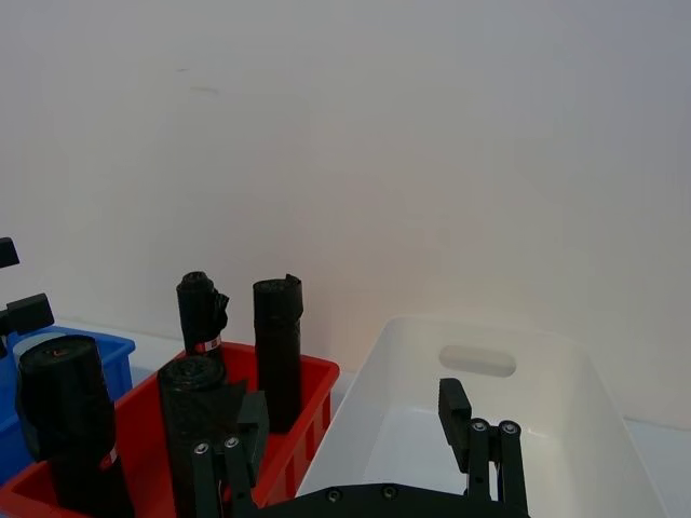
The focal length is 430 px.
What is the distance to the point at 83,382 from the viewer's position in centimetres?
28.5

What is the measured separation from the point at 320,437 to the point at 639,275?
361mm

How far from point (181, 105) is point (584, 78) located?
0.442m

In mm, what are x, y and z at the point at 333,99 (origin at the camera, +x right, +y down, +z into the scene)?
(-12, -175, 466)

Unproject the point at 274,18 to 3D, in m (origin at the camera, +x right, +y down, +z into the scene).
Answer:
(-0.075, -0.261, 0.458)

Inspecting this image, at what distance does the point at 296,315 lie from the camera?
0.413 meters

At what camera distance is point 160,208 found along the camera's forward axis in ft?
1.888

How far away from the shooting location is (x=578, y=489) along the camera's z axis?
0.358 metres

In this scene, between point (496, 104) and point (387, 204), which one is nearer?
point (496, 104)

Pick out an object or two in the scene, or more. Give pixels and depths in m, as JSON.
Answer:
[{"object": "white box", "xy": [540, 414], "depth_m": 0.438}]

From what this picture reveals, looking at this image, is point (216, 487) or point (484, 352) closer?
point (216, 487)

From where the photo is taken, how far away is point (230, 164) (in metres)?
0.525

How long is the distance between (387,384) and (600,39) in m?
0.389

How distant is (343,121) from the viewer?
46.9 centimetres

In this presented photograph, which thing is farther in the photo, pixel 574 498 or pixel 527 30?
pixel 527 30

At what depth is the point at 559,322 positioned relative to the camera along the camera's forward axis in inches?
18.44

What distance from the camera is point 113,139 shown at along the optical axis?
0.564 m

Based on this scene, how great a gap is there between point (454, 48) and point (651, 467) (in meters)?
0.459
